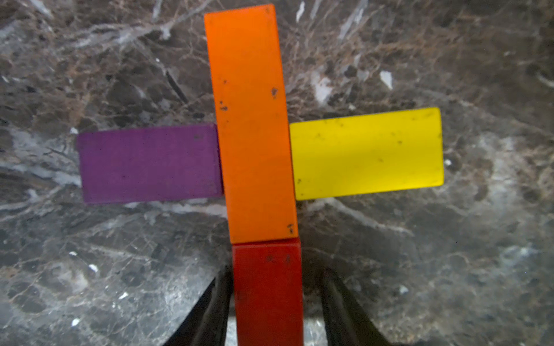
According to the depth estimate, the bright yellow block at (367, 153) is 7.8 cm from the camera.
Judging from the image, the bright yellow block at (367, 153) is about 6.0 cm long.
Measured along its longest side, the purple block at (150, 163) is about 5.9 cm.
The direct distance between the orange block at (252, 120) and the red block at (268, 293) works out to 6.8 cm.
